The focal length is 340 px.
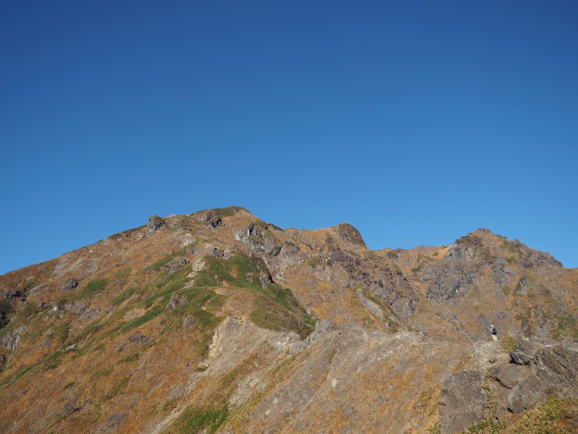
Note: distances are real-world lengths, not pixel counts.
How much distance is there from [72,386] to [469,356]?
2249 inches

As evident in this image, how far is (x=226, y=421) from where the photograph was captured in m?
36.3

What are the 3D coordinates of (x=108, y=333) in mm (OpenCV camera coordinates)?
(-35441, 22949, 67688)

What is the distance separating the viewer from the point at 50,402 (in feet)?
168

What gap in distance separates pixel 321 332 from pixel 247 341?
45.1ft

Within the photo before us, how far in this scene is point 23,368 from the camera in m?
74.4

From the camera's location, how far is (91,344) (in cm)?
6625

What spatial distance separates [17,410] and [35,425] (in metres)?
7.82

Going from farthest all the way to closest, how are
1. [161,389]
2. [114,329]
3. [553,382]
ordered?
[114,329], [161,389], [553,382]

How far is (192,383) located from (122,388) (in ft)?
36.9

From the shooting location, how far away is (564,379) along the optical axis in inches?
734

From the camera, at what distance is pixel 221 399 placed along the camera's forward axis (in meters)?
40.6

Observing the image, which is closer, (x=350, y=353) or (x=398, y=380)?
(x=398, y=380)

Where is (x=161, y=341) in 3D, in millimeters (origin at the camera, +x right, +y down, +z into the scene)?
(-21773, 21117, 58656)

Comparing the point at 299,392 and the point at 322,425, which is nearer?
the point at 322,425

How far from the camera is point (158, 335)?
60781 millimetres

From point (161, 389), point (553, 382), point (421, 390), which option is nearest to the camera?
point (553, 382)

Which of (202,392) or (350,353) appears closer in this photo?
(350,353)

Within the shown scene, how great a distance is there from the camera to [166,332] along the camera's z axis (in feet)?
200

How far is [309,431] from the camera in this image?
90.2ft

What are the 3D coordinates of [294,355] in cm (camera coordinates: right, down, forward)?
(59, 1617, 4022)

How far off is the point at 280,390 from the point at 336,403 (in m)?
8.21

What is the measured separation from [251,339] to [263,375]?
10903mm
